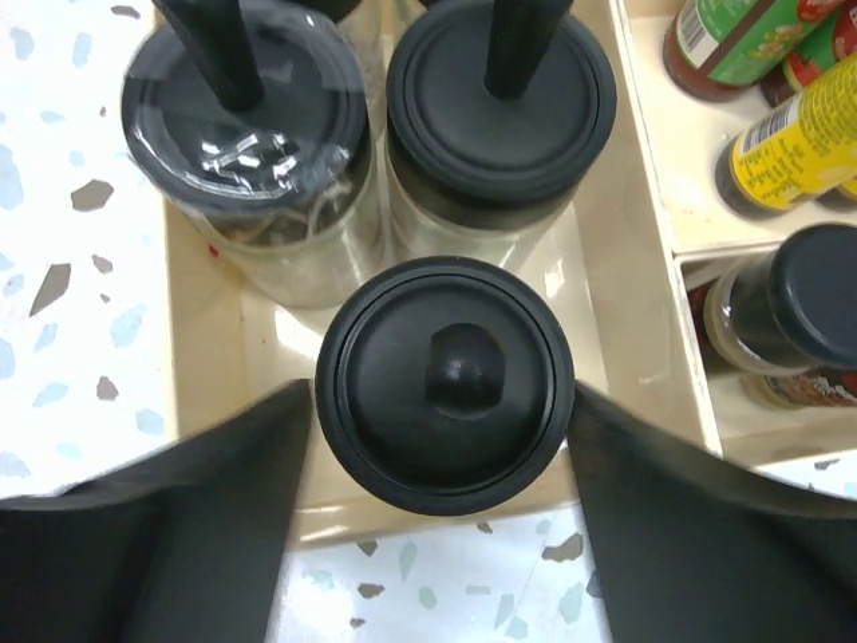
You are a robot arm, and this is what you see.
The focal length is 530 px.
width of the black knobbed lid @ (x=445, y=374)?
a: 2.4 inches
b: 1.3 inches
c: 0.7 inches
a
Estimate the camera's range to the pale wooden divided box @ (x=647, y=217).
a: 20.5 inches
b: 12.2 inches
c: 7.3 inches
c
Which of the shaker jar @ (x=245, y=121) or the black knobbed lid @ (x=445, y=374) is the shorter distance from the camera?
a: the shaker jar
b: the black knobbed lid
b
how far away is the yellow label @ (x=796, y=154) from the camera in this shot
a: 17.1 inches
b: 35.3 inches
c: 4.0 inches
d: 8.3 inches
d
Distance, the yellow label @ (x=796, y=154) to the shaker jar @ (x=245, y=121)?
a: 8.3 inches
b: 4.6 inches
a
